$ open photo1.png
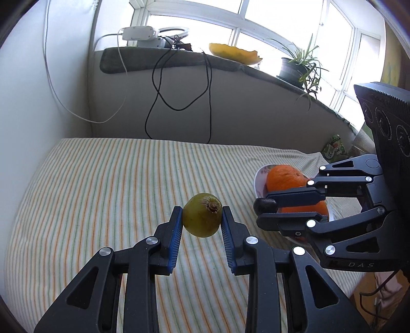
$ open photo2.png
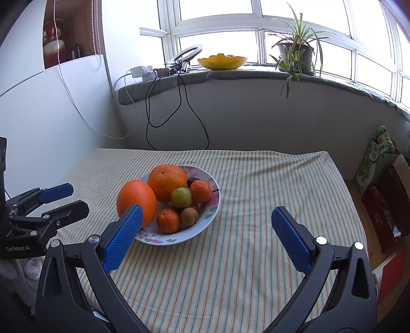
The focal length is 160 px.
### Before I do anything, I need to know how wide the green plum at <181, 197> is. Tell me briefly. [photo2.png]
Maybe 1.2 in.

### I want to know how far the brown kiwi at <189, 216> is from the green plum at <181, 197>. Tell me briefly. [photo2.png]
Close to 1.2 in.

